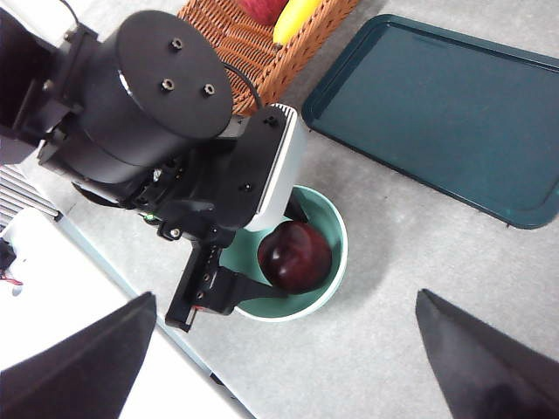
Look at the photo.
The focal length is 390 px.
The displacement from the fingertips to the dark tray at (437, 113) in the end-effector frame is 14.7 centimeters right, 1.8 centimeters up and 28.9 centimeters forward.
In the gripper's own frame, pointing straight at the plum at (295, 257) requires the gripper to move down.
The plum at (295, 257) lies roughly 19.4 centimeters from the fingertips.
